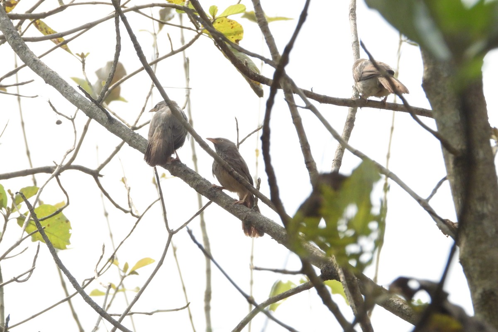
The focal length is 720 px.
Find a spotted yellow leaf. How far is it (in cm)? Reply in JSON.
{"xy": [228, 29], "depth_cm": 164.6}
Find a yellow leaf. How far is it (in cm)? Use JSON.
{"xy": [50, 226], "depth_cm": 175.8}
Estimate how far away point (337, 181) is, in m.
0.96
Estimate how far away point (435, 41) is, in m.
0.88
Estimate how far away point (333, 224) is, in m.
0.95
